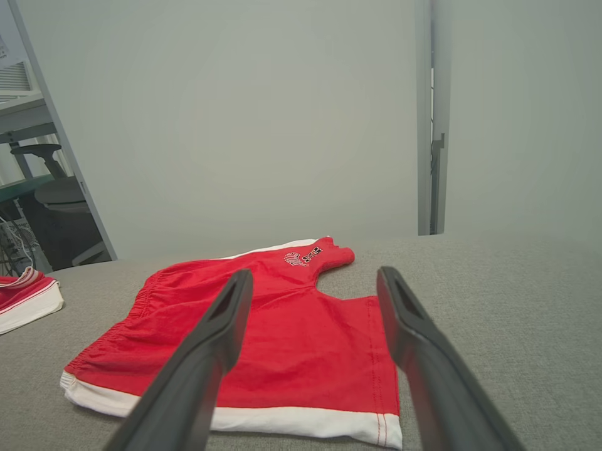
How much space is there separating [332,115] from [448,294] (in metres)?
0.540

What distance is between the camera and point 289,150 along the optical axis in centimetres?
80.0

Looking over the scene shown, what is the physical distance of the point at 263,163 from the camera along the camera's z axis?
82.5cm

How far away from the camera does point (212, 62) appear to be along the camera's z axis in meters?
0.751

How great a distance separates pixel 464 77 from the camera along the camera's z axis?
681mm

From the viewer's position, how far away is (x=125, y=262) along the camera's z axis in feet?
2.062

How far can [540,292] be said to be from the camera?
13.04 inches

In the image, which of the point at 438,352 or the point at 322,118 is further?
the point at 322,118

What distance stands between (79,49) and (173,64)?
0.844ft

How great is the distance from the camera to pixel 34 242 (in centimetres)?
134.2

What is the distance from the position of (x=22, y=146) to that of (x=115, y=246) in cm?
83.5

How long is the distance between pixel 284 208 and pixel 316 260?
440 millimetres

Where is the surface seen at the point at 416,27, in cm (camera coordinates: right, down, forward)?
(25.0, -42.9, 66.0)

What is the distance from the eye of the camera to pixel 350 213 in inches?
32.87

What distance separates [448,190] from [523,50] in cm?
33.7

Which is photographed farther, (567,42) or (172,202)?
(172,202)

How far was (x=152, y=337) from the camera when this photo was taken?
32.4 centimetres

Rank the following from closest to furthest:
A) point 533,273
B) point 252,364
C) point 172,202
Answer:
1. point 252,364
2. point 533,273
3. point 172,202

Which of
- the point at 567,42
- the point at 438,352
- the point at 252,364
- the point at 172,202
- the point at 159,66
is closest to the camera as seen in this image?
the point at 438,352

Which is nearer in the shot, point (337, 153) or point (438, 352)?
point (438, 352)

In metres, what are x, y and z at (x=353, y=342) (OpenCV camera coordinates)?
(0.049, 0.109, 0.290)

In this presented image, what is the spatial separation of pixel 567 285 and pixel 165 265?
58.0 centimetres

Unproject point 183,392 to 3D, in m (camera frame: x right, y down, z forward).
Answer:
(-0.024, 0.034, 0.064)
